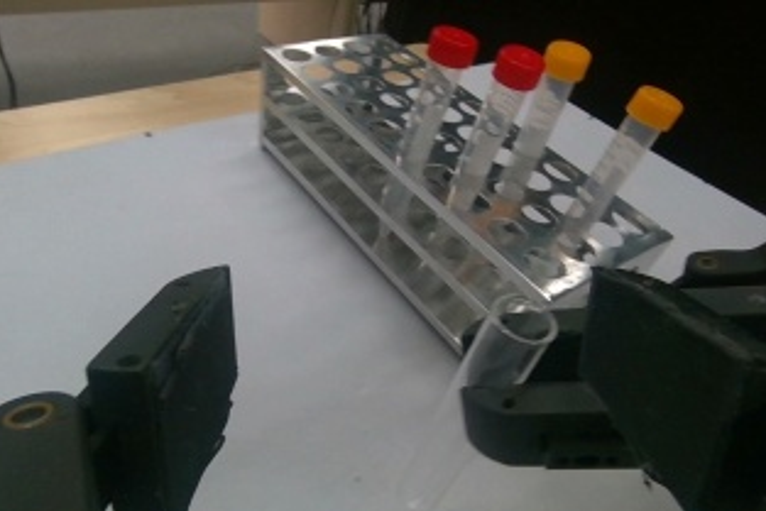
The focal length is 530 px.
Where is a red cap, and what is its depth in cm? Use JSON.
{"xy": [453, 42], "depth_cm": 23.0}
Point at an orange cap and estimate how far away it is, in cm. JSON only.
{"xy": [654, 106], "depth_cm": 23.6}
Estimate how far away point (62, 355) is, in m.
0.244
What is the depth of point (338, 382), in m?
0.260
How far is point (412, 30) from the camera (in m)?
1.402
